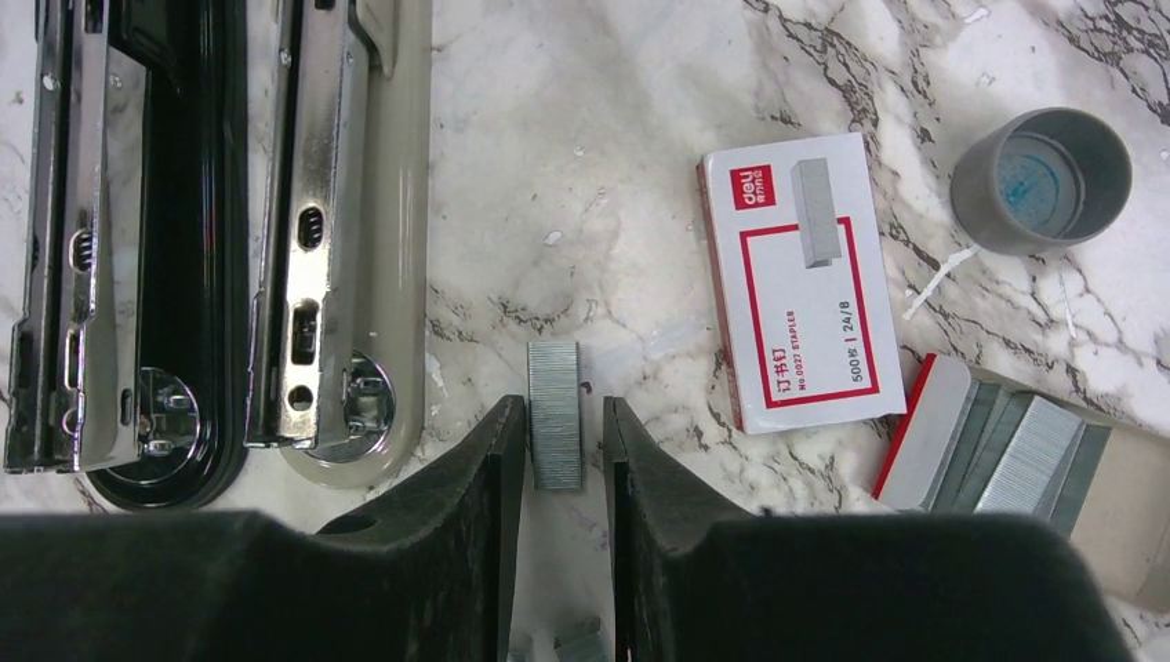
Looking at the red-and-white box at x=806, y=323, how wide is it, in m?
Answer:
0.040 meters
